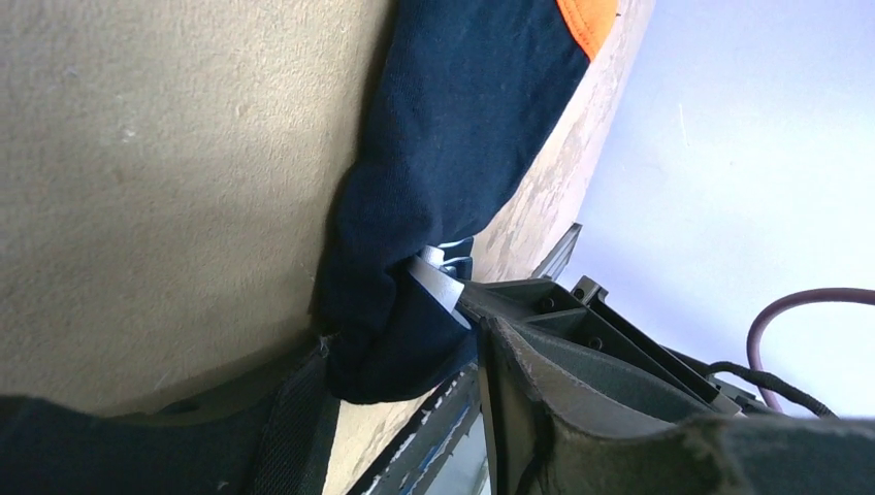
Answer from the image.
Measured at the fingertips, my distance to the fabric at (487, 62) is 8.8 cm.
